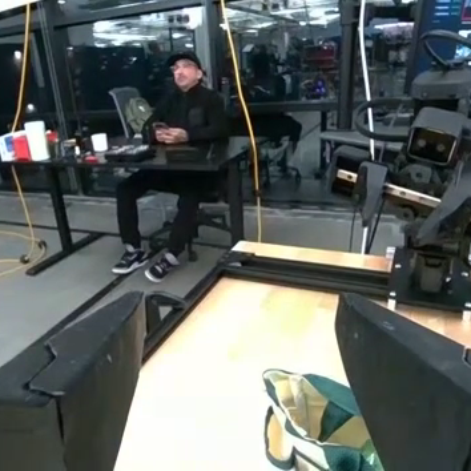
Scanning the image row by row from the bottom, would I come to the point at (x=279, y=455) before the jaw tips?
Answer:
yes
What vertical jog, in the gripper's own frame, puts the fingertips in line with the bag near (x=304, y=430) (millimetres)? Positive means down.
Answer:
194
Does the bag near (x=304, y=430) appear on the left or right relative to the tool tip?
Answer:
right
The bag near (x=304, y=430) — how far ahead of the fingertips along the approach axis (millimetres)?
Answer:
159
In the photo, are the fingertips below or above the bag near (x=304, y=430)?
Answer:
above
